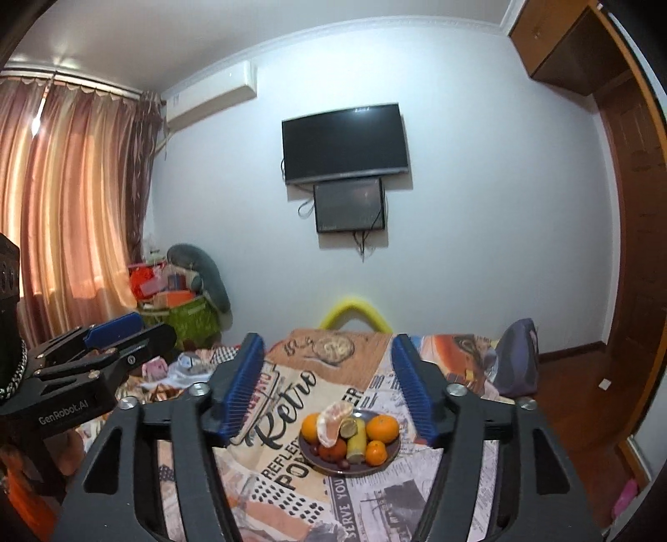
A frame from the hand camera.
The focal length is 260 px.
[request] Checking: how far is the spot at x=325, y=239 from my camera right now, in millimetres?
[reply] The camera is 1538 mm from the spot at x=325, y=239.
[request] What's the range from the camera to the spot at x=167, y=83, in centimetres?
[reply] 147.8 cm from the camera.
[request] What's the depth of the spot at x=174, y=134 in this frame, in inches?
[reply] Close to 66.6 in.
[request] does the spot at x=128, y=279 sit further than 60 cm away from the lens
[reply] yes
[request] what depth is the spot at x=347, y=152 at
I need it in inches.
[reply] That's 52.9 in.
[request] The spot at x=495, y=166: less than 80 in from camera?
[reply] yes
